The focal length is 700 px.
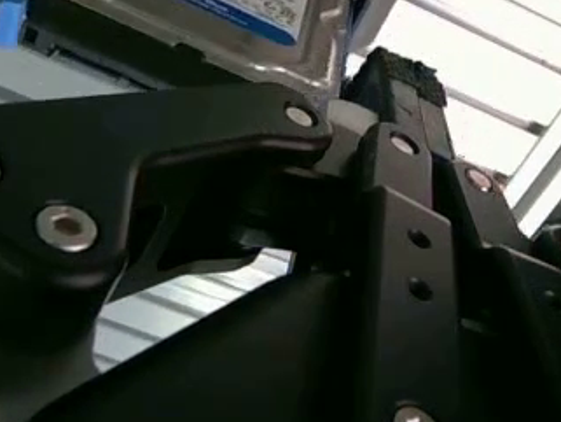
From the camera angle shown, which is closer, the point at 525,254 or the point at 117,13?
the point at 525,254

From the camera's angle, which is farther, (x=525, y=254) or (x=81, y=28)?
(x=81, y=28)

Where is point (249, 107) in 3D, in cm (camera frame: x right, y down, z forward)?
(-0.5, -1.7, 11.2)

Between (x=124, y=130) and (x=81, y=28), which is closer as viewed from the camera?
(x=124, y=130)

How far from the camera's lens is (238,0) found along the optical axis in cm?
25.4

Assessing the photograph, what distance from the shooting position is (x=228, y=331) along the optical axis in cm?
8.1

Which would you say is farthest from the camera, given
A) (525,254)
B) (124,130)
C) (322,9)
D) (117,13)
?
(322,9)

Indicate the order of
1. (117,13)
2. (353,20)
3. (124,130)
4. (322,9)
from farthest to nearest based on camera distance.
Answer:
(353,20), (322,9), (117,13), (124,130)

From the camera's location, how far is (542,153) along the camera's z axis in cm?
39.8

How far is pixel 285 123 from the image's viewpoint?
11.2cm

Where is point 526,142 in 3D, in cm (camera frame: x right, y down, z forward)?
(14.6, -4.0, 39.6)

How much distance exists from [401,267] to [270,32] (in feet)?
0.568

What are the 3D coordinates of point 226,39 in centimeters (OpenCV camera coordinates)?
(-1.8, -5.7, 22.9)

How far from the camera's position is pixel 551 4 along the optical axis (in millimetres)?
343

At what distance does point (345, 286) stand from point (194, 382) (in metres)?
0.028

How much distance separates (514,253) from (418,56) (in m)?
0.284

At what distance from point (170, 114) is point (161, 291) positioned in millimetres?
415

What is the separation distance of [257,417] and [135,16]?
171mm

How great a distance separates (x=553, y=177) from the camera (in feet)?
1.341

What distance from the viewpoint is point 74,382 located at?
0.250 feet

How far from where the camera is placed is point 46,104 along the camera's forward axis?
92 mm

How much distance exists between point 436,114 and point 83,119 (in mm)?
85

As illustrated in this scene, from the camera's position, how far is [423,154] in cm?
12.4
